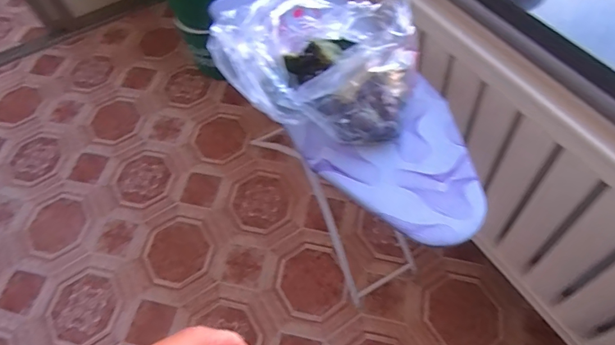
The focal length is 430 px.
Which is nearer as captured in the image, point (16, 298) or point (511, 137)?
point (511, 137)

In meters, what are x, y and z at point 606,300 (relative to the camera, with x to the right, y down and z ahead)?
(0.621, 0.266, 0.839)

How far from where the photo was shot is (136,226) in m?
1.51

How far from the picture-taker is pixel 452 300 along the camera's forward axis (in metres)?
1.25

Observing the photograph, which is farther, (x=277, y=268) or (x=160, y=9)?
(x=160, y=9)

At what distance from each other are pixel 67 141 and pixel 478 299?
158.4 cm

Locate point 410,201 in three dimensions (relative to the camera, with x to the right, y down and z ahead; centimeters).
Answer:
(17.3, 4.8, 70.0)

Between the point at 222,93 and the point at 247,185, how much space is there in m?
0.45

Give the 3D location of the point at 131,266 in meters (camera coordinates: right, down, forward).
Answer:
(-0.565, 0.304, 1.431)

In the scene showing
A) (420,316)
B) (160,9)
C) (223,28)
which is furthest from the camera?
(160,9)

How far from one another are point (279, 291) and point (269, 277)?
7.0 centimetres

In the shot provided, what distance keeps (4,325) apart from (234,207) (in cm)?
75.5

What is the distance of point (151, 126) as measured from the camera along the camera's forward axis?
1725 millimetres

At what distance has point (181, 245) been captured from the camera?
144.2 centimetres

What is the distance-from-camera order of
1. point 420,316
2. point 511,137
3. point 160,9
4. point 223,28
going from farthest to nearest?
1. point 160,9
2. point 420,316
3. point 511,137
4. point 223,28

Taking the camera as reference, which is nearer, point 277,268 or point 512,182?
point 512,182

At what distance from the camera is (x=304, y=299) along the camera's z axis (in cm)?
130.1

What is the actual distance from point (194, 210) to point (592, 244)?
1.20m

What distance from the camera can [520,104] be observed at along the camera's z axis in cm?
77.5

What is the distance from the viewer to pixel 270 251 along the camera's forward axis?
140.4 centimetres

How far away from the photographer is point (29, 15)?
2.13m

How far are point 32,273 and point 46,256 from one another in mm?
63

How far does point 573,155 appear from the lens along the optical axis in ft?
2.40
